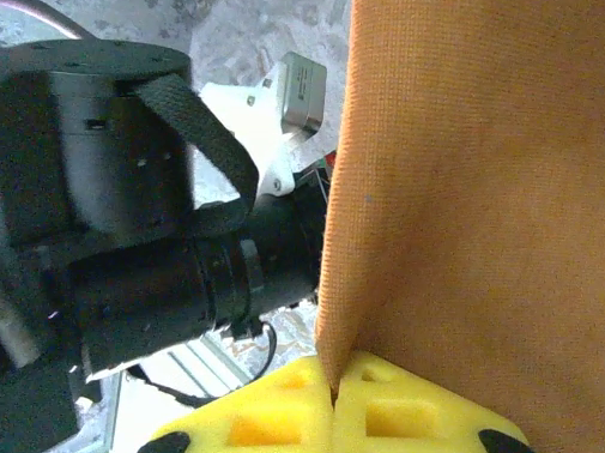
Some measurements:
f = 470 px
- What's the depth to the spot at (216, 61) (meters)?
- approx. 0.421 meters
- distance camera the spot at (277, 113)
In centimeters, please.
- approx. 23.3 centimeters
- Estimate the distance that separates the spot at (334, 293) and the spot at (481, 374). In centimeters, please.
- approx. 5.4 centimeters
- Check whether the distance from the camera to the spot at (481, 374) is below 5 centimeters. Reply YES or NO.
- NO
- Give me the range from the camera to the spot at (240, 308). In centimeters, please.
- approx. 20.3 centimeters
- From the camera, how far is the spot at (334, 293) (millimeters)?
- approx. 83 millimeters
